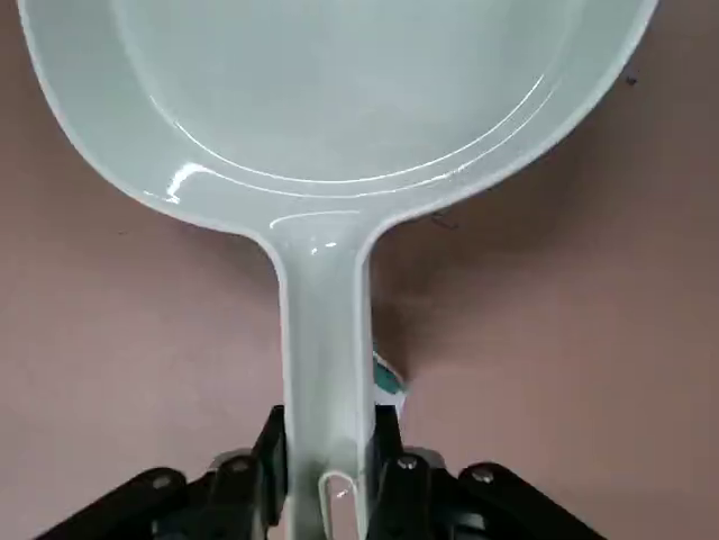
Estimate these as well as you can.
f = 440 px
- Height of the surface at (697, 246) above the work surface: 0.000m
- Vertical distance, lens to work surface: 0.203m
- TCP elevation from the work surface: 0.064m
